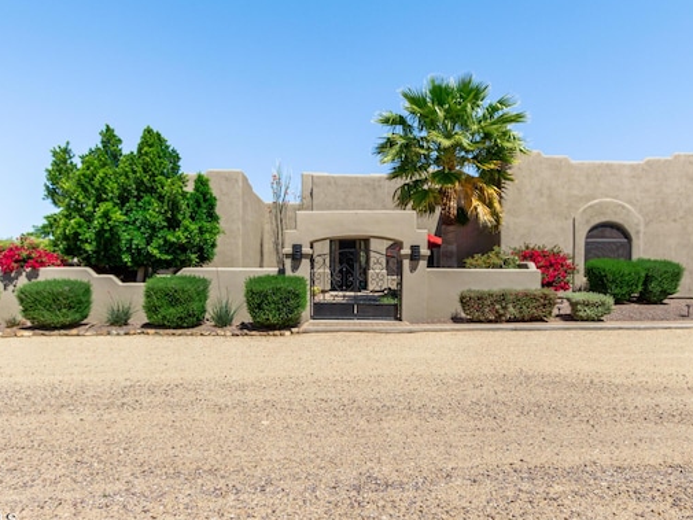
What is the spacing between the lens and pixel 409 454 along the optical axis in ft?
12.3

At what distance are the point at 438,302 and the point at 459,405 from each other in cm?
711

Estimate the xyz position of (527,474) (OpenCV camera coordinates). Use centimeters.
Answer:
(149, 175, 340)

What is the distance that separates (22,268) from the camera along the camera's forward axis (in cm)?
1189

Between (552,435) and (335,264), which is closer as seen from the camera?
(552,435)

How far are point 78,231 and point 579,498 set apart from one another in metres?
13.5

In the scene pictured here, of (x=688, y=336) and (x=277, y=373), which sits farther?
(x=688, y=336)

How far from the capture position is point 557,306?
13237 millimetres

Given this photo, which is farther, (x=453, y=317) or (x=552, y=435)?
(x=453, y=317)

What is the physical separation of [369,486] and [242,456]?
4.04 ft

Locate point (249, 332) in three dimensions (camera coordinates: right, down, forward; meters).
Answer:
(-2.32, 1.73, 10.08)

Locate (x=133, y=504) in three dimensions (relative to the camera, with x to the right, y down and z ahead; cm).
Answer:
(-152, 175, 307)

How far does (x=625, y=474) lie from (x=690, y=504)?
458mm

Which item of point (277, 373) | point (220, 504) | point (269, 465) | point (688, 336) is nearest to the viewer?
point (220, 504)

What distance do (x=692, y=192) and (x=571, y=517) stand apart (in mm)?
19099

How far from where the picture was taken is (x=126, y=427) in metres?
4.49

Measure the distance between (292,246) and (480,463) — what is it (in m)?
8.77

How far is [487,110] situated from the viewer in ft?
48.1

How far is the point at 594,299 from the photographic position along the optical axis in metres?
11.2

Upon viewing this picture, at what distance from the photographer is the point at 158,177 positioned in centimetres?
1266

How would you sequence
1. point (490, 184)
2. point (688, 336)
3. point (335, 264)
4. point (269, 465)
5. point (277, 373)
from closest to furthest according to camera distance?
point (269, 465), point (277, 373), point (688, 336), point (490, 184), point (335, 264)

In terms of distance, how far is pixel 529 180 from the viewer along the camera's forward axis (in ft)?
54.3

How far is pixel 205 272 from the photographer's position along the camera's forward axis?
11.9 metres
